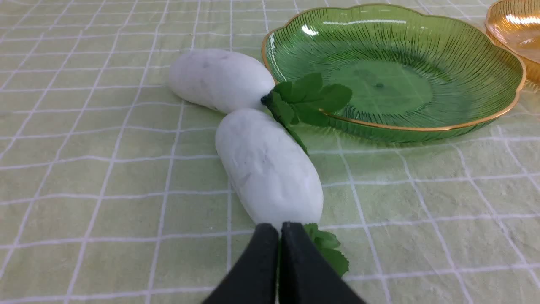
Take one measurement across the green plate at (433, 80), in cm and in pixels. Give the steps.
True size ≈ 23.4 cm
Edge pixels: (262, 44), (516, 102)
Apparent size = sqrt((516 - 262)^2 + (102 - 44)^2) = 261 px
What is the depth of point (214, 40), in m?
0.482
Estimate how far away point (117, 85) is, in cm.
40.3
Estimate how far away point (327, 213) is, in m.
0.277
